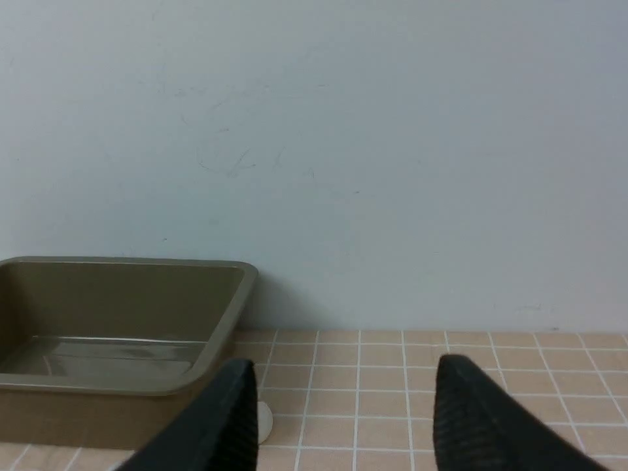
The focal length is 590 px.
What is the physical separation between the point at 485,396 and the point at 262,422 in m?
0.439

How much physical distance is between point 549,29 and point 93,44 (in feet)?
1.412

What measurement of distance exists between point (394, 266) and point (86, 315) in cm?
35.2

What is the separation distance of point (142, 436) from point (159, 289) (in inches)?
7.67

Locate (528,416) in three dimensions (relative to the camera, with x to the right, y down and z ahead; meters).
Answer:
(0.033, 0.028, 0.091)

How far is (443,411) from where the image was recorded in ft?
0.354

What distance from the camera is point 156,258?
0.674 meters

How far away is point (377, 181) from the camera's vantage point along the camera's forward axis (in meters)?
0.612

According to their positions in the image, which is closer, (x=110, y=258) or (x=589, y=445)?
(x=589, y=445)

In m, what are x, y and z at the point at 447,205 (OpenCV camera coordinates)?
(0.139, -0.032, 0.615)

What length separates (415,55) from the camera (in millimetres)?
560

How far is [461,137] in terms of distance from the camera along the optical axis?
58.6cm

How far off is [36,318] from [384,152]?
43.7 centimetres

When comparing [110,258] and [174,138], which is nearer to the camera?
[174,138]

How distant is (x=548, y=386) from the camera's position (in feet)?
1.875

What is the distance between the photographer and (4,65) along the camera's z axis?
0.603 meters

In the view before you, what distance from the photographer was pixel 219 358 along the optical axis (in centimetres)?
51.7

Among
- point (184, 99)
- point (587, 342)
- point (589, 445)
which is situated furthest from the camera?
point (587, 342)

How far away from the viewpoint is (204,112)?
0.603 m

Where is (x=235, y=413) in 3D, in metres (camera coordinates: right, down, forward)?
(-0.013, 0.029, 0.095)

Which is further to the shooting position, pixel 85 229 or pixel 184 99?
pixel 85 229

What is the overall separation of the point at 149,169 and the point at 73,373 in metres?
0.228

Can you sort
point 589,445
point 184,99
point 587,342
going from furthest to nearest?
point 587,342, point 184,99, point 589,445
